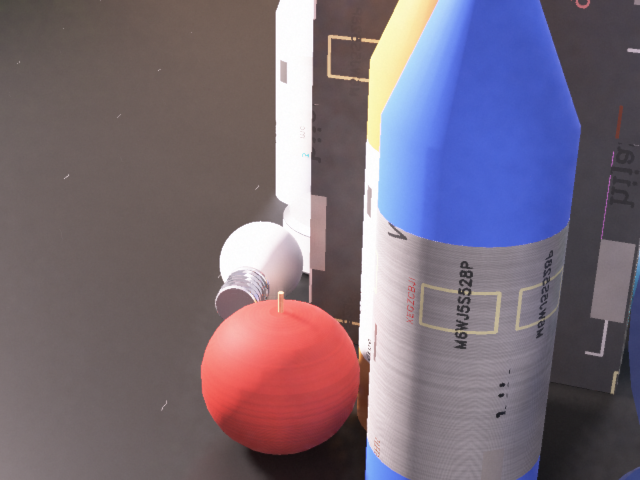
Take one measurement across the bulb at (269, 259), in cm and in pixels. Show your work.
Real size ≈ 5.0 cm
Endpoints: (222, 277), (300, 248)
Size in the image = √((300 − 222)² + (277 − 248)²) = 83 px
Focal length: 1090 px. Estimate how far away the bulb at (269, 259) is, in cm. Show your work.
Depth = focal length × real size / size in the image = 1090 × 5.0 / 83 = 65.7 cm
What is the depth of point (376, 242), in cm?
43.5
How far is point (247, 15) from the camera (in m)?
1.348
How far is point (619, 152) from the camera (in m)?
0.530
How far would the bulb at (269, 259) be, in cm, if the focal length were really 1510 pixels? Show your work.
Depth = focal length × real size / size in the image = 1510 × 5.0 / 83 = 91.0 cm
